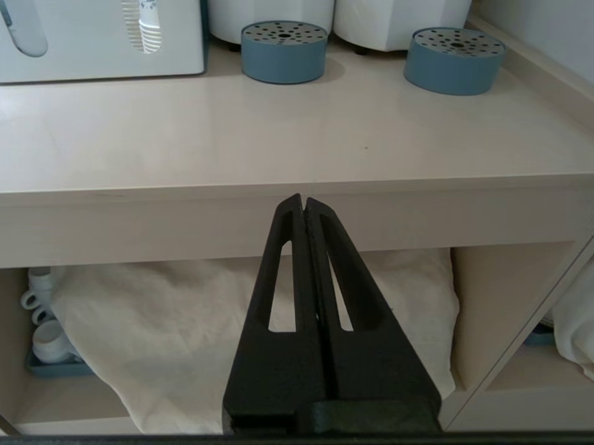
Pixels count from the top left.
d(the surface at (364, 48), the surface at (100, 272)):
55.8 centimeters
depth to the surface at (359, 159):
40.0 centimeters
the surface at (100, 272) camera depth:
63.3 centimeters
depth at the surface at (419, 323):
71.6 centimeters
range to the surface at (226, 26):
59.4 centimeters
